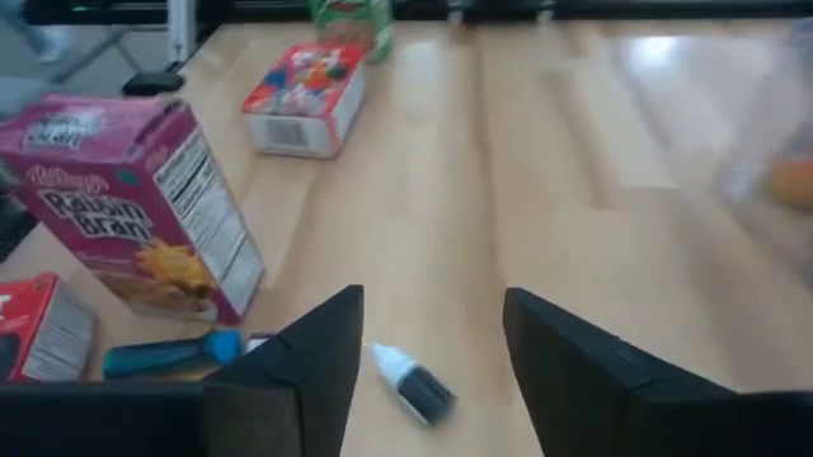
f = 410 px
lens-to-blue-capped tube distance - 209 millimeters.
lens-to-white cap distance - 206 millimeters.
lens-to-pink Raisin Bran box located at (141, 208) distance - 171 millimeters.
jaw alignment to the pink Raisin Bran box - 121 millimeters to the left / 4 millimeters up.
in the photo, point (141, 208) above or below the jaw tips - Above.
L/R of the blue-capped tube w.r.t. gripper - Left.
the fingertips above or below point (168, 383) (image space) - Above.
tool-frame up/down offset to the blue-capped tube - 78 millimeters down.
